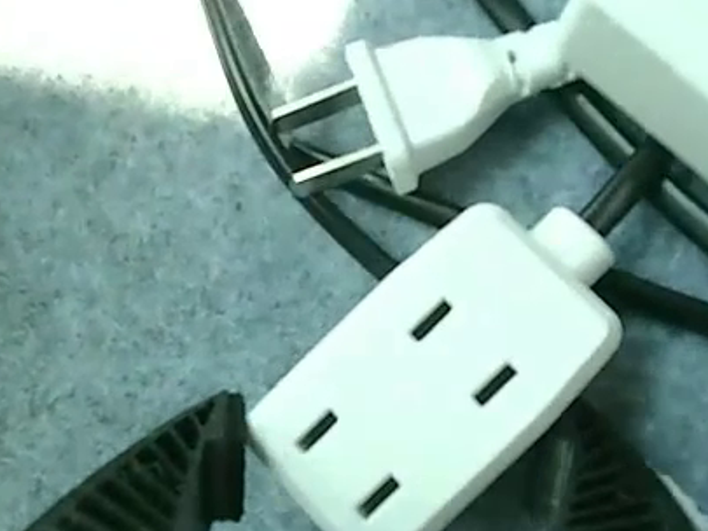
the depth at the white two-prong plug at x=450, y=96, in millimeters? 123
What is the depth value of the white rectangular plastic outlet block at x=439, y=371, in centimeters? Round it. 11
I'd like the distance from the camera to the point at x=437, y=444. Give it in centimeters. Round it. 11
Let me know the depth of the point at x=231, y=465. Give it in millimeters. 110
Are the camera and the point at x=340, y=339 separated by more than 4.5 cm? Yes.
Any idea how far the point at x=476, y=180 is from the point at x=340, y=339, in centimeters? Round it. 4
